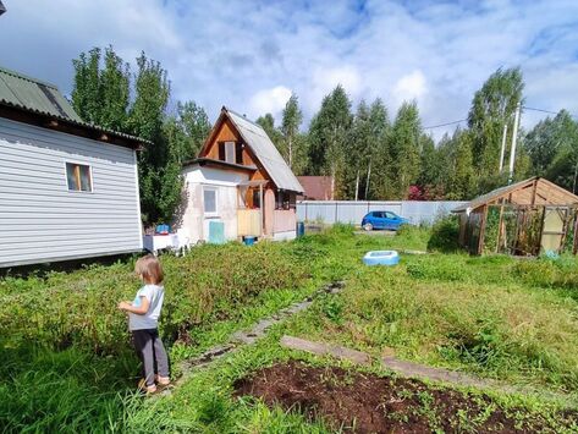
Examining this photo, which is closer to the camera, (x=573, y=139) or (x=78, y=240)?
(x=78, y=240)

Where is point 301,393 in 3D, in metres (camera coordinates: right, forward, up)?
(0.14, 3.13, -1.84)

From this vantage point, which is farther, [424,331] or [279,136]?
[279,136]

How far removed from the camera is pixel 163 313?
14.8 feet

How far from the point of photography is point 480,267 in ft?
30.5

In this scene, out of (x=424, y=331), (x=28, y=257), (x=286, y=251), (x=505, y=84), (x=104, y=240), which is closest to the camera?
(x=424, y=331)

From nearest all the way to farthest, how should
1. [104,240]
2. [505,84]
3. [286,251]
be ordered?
[104,240] → [286,251] → [505,84]

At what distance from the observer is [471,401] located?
295 cm

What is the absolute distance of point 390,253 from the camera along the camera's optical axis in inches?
403

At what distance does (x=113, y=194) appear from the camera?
945 centimetres

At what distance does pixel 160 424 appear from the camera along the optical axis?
8.32 feet

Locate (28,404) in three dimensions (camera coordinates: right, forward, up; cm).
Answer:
(-199, 249, -144)

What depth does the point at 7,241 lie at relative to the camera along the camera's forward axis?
7480mm

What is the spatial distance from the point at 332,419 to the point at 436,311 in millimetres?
3298

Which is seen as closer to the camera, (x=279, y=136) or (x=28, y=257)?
(x=28, y=257)

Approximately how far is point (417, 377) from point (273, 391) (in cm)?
169

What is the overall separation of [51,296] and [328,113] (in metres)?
31.3

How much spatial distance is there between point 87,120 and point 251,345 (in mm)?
11268

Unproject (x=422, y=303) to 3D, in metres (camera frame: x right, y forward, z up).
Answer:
(2.52, 5.44, -1.62)

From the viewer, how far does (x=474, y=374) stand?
3532mm

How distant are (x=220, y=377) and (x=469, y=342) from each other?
137 inches

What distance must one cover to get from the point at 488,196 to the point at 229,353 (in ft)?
38.7

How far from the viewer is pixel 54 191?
8218 mm
